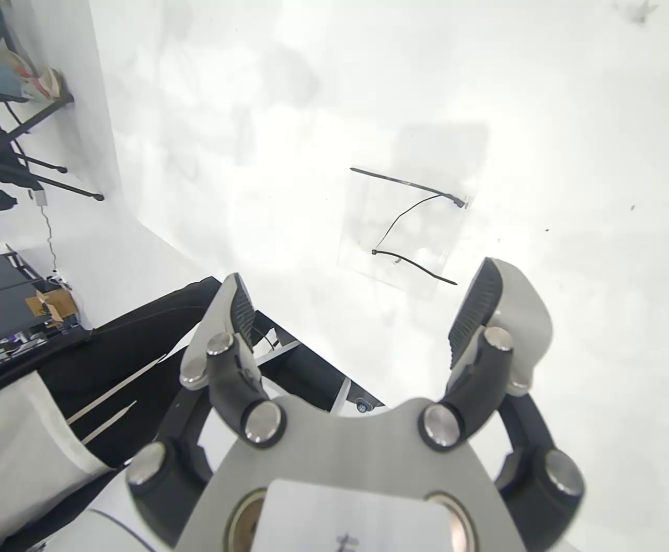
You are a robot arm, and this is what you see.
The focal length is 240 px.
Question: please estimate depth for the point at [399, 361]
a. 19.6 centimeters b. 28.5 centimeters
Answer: b

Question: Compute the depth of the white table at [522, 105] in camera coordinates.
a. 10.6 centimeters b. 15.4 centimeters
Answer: b

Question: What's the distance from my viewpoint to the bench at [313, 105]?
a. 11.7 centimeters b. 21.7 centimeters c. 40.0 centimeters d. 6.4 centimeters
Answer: b

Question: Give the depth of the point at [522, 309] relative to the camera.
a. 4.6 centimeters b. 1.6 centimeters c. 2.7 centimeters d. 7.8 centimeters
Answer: d

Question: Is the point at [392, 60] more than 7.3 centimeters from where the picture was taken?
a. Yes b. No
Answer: a

